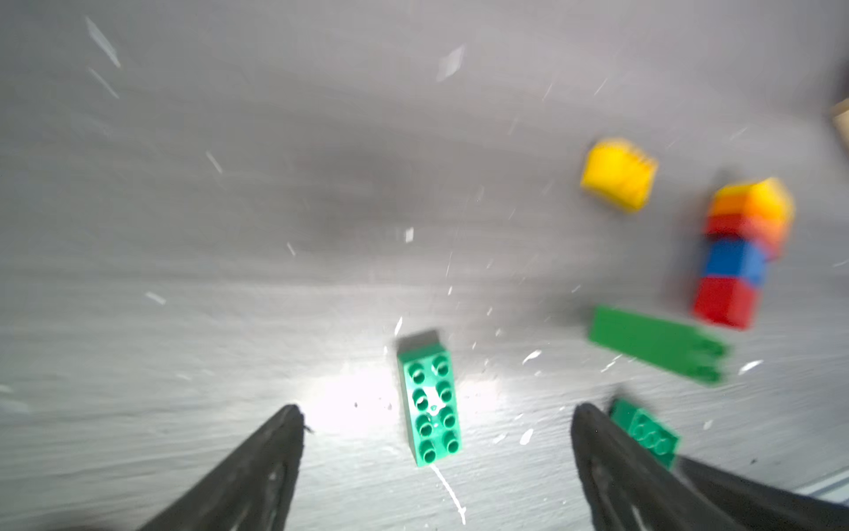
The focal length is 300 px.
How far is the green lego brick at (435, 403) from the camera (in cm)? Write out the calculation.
True span: about 3.3 cm
Opposite edges: (404, 408), (456, 401)
Span in pixels = sqrt((456 - 404)^2 + (408 - 401)^2) = 52 px
Distance from the camera = focal length * true span / span in pixels = 300 * 3.3 / 52 = 19.0 cm
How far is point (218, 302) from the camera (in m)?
0.160
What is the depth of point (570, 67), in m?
0.241
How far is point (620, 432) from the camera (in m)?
0.079
